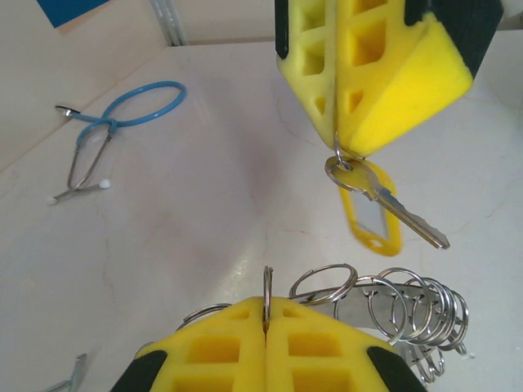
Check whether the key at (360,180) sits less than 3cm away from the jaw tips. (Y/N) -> N
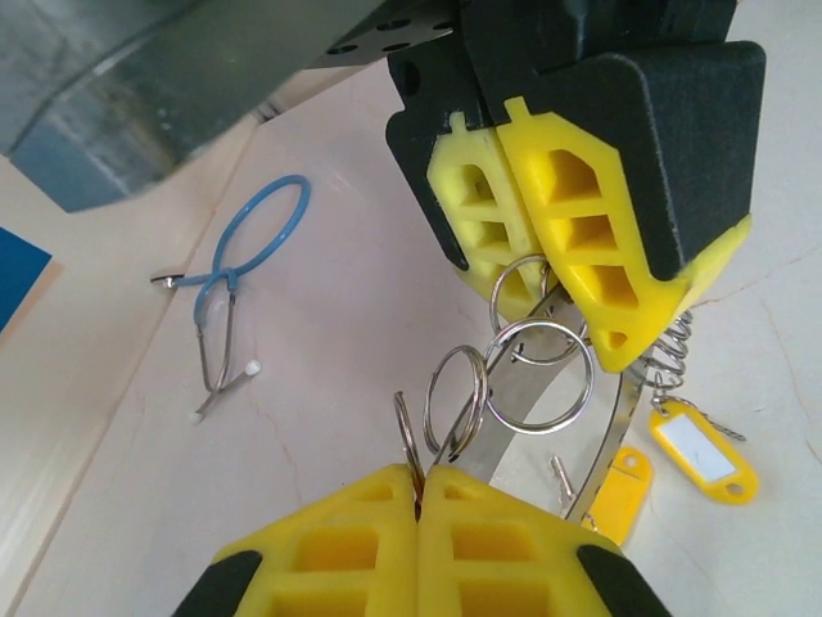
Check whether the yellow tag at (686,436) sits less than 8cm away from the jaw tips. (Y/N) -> N
